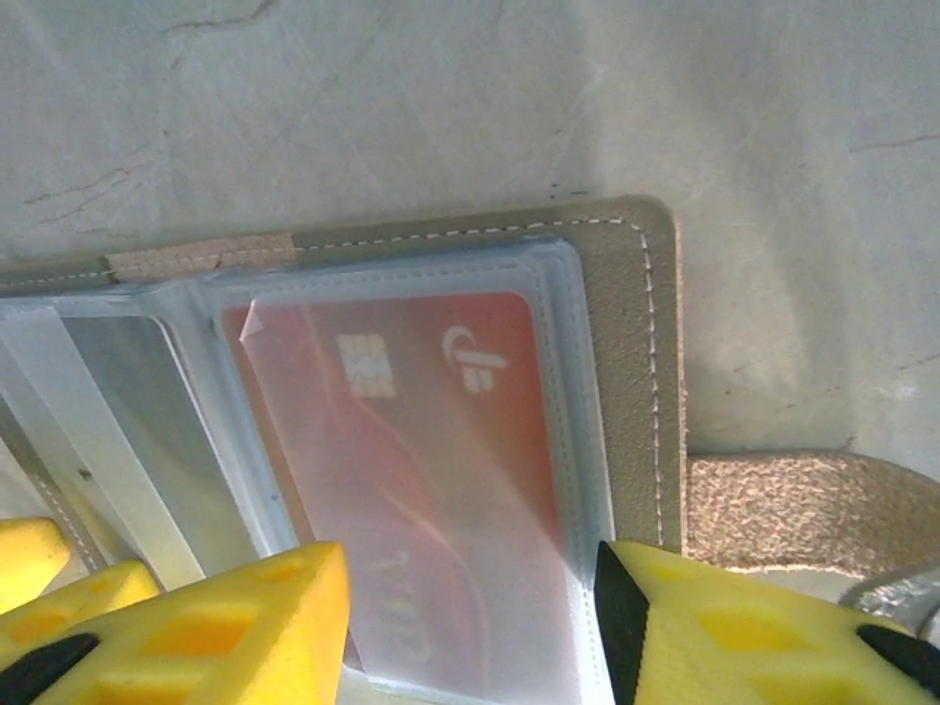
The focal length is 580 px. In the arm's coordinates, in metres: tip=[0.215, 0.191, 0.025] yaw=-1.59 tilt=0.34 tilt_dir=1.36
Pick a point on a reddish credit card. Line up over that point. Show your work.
Reddish credit card: pixel (426, 441)
Where the gripper would land: (488, 537)
Error right in the image ≈ -0.010 m
Error up in the image ≈ 0.019 m
Image right, in the arm's axes = (cos(yaw), sin(yaw)) = (cos(-1.59), sin(-1.59)) = (-0.019, -1.000)
Image up, in the arm's axes = (-sin(yaw), cos(yaw)) = (1.000, -0.019)
Move = error right × image right + error up × image up = -0.010 × (-0.019, -1.000) + 0.019 × (1.000, -0.019) = (0.019, 0.010) m
Goal = tip + move = (0.215, 0.191) + (0.019, 0.010) = (0.234, 0.201) m
Distance to move = √(0.019² + 0.010²) = 0.021 m
Lined up before the move (within 0.02 m)? 0.021 ≥ 0.02, so no
